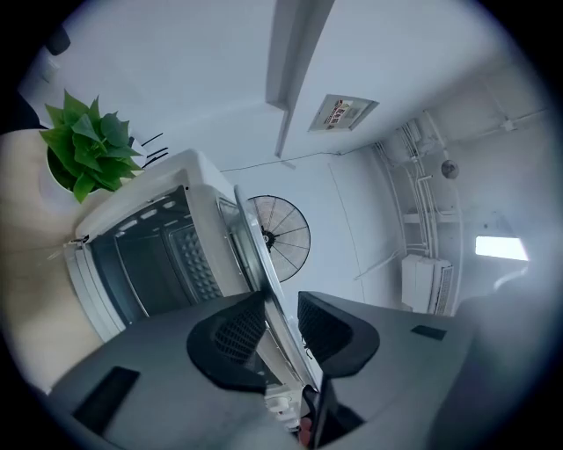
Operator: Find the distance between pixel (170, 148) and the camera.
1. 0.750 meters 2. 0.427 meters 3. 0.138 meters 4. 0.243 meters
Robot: 1. 0.750 meters
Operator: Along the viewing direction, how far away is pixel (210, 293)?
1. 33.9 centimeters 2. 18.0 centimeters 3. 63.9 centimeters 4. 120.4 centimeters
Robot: 1. 33.9 centimeters
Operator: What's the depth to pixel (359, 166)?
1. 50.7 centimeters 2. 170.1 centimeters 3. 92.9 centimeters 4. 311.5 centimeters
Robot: 2. 170.1 centimeters
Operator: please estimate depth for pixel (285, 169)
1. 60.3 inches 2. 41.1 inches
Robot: 1. 60.3 inches
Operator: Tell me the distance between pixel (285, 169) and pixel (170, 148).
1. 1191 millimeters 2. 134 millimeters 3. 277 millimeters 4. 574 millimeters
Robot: 1. 1191 millimeters
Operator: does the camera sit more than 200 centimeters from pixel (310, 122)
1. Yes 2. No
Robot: 2. No
